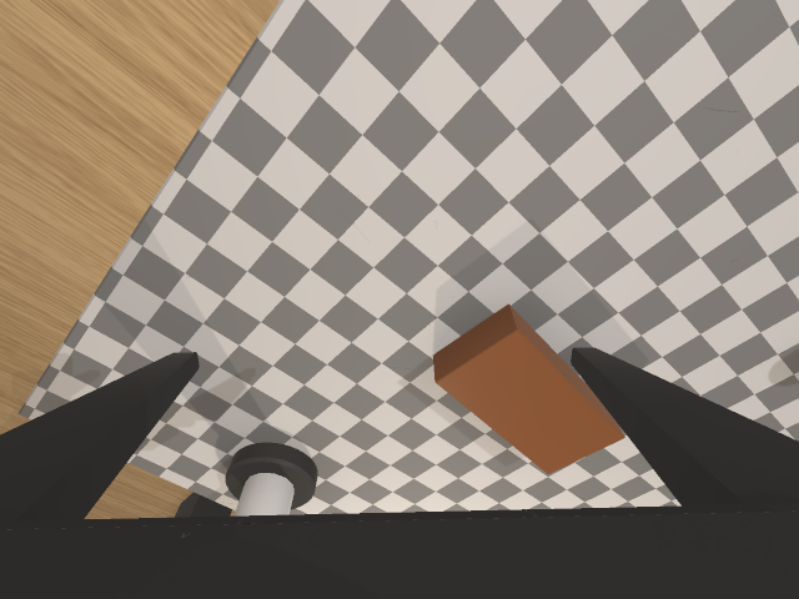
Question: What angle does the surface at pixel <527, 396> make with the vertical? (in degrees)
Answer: About 90°

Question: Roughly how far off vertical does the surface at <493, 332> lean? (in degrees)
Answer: About 0°

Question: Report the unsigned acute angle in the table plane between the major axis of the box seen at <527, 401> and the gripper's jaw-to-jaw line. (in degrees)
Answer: About 46°

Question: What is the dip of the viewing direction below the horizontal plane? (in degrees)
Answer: About 56°

